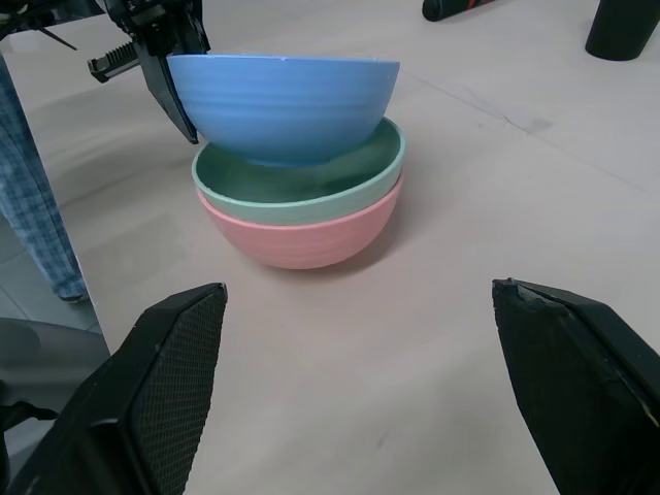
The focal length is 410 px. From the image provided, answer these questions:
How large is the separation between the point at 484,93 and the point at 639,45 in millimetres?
196

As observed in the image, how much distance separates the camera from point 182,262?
0.30 m

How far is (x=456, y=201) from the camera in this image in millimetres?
325

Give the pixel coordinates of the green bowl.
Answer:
(340, 180)

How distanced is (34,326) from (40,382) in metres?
0.06

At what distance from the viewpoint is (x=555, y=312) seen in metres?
0.07

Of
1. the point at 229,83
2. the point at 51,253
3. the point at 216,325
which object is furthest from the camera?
the point at 51,253

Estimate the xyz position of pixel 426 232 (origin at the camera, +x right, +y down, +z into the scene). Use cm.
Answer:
(7.6, -1.2, 30.3)

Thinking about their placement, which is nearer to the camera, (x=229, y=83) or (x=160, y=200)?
(x=229, y=83)

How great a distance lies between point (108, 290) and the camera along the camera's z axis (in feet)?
0.95

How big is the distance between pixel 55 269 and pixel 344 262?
1.10 metres

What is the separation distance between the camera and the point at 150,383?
0.06 m

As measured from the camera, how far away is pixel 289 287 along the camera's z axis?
10.93 inches

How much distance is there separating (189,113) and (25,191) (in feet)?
3.15

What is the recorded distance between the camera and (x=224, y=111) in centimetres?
20.0

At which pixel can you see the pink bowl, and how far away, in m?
(308, 231), 0.213 m

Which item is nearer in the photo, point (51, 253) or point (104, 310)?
point (104, 310)

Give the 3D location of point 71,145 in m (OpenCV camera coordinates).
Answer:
(-0.259, -0.106, 0.414)

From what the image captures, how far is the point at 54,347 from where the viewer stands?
433 millimetres
